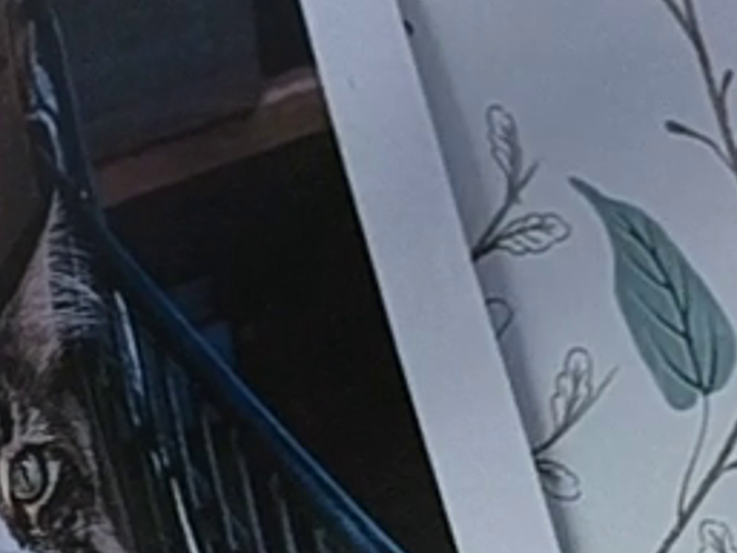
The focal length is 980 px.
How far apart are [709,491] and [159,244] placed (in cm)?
9.9

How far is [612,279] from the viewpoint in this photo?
133mm

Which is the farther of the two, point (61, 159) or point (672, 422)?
point (61, 159)

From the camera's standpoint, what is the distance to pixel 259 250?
0.519ft

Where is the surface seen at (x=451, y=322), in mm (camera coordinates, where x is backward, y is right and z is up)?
(-143, 12, -7)

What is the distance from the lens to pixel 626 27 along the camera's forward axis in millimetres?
130

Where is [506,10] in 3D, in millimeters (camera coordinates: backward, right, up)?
(-138, 20, 39)

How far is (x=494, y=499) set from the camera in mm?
141

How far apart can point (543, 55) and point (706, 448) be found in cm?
6.0

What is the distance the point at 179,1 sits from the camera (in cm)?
16.5

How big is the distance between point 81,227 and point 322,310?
0.177 feet

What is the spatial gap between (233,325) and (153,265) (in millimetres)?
20

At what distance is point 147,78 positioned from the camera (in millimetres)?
169

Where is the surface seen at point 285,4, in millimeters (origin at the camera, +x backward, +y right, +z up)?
(-154, -14, 44)

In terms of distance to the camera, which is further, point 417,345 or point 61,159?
point 61,159

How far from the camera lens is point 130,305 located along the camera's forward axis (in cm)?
17.2

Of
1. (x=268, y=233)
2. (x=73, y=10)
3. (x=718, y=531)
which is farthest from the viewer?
(x=73, y=10)

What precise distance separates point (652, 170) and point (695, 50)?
18mm

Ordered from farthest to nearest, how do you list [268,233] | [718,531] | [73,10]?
[73,10] → [268,233] → [718,531]

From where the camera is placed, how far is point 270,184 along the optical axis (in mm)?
157

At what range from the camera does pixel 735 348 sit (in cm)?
12.5

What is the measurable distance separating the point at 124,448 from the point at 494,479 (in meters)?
0.071
